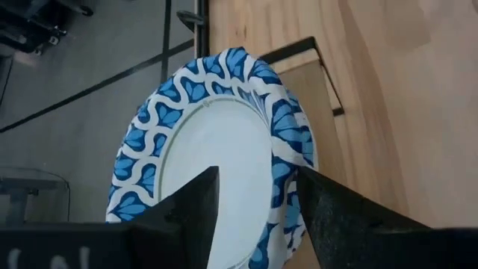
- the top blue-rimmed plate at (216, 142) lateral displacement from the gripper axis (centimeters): 3.1 left
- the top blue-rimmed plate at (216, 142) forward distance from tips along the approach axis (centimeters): 10.2
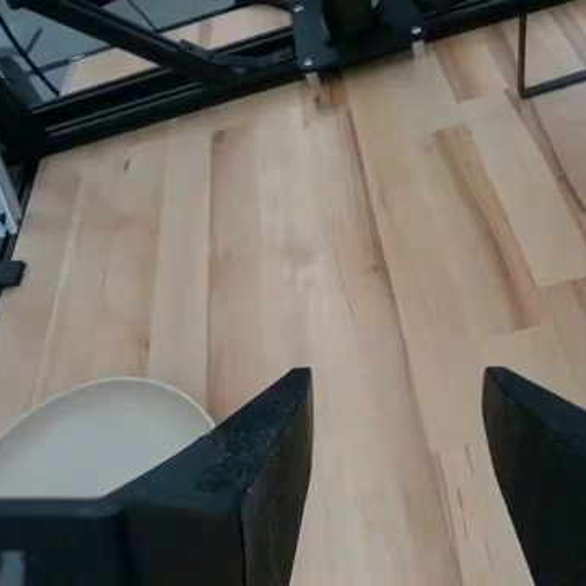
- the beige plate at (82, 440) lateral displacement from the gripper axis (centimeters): 19.7 left
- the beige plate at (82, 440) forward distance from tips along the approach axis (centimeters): 20.5
